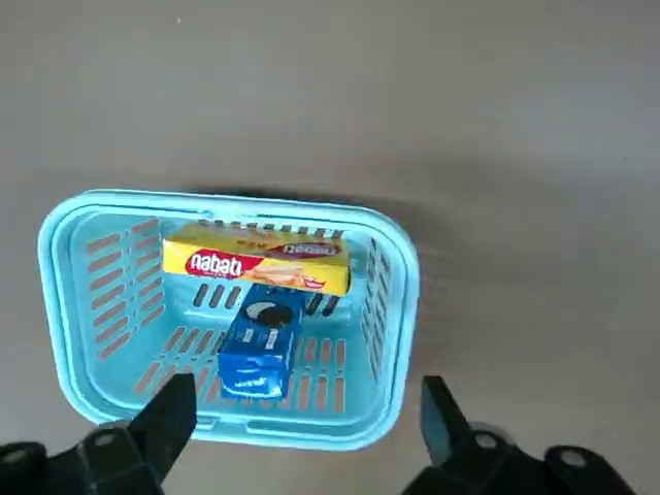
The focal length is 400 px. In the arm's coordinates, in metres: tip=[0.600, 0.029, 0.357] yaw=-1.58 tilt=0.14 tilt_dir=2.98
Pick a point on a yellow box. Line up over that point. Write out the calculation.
Yellow box: at (257, 266)
Spot straight below the gripper: (335, 218)
Error right in the picture ≈ -0.080 m
Error up in the picture ≈ -0.033 m
Picture right, in the arm's axes = (cos(yaw), sin(yaw)) = (cos(-1.58), sin(-1.58)) = (-0.009, -1.000)
Picture up, in the arm's axes = (-sin(yaw), cos(yaw)) = (1.000, -0.009)
Move = error right × picture right + error up × picture up = -0.080 × (-0.009, -1.000) + (-0.033) × (1.000, -0.009) = (-0.032, 0.080) m
Target = tip + move = (0.600, 0.029) + (-0.032, 0.080) = (0.568, 0.109) m
Length of the move = √((-0.032)² + 0.080²) = 0.086 m
Lined up already (within 0.02 m)? 0.086 ≥ 0.02, so no
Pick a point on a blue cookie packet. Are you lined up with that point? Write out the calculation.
Blue cookie packet: at (255, 344)
Spot straight below the gripper: (335, 218)
Error right in the picture ≈ -0.071 m
Error up in the picture ≈ -0.090 m
Picture right, in the arm's axes = (cos(yaw), sin(yaw)) = (cos(-1.58), sin(-1.58)) = (-0.009, -1.000)
Picture up, in the arm's axes = (-sin(yaw), cos(yaw)) = (1.000, -0.009)
Move = error right × picture right + error up × picture up = -0.071 × (-0.009, -1.000) + (-0.090) × (1.000, -0.009) = (-0.089, 0.072) m
Target = tip + move = (0.600, 0.029) + (-0.089, 0.072) = (0.511, 0.101) m
Length of the move = √((-0.089)² + 0.072²) = 0.114 m
Lined up (within 0.02 m)? 0.114 ≥ 0.02, so no
